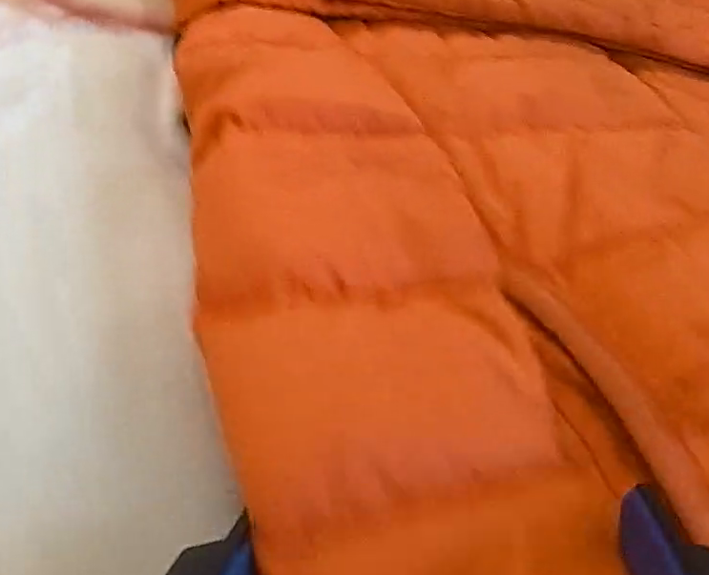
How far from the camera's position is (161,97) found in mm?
200

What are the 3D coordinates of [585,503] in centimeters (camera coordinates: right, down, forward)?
(4.7, 4.5, 10.9)

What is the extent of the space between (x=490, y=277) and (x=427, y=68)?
10.6 centimetres

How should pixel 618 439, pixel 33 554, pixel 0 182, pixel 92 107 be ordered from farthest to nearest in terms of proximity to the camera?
pixel 92 107, pixel 0 182, pixel 618 439, pixel 33 554

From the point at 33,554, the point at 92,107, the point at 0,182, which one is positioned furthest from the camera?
the point at 92,107

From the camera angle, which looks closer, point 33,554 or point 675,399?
point 33,554

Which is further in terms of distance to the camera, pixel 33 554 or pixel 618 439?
pixel 618 439

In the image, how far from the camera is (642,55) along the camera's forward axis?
0.931ft

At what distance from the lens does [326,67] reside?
0.631 ft

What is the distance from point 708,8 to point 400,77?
0.267 meters

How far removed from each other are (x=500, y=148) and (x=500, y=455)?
110mm

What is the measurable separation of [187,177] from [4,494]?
10.7 centimetres

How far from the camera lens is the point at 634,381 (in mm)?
133

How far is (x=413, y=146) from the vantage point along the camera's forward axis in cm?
17.4

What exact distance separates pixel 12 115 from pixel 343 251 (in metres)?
0.143

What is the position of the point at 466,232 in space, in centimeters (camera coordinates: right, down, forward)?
(2.9, -1.5, 15.4)

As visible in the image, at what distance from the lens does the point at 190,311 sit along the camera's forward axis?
146mm

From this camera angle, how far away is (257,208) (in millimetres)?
143

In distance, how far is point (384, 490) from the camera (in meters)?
0.105

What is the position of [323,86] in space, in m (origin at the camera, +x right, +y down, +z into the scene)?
(-0.012, -0.065, 0.183)

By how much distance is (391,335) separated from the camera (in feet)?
0.417
